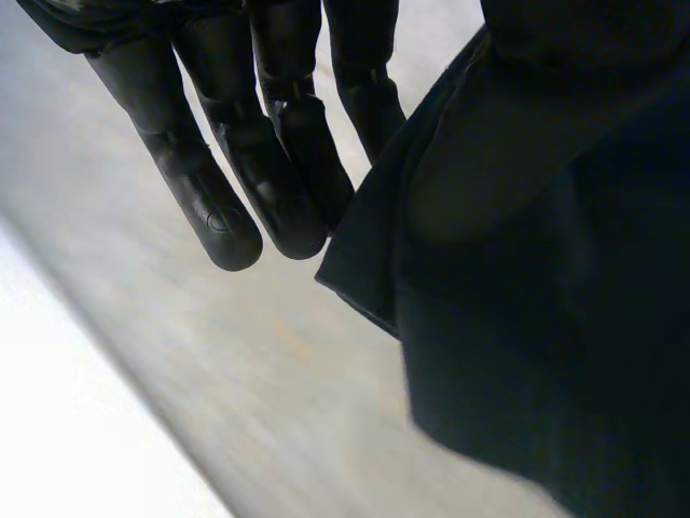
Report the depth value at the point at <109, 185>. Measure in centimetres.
74 cm

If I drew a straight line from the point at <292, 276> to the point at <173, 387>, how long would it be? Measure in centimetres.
25 cm

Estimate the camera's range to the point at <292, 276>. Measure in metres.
0.61 m

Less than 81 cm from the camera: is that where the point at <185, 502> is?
yes

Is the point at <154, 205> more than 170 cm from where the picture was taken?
no

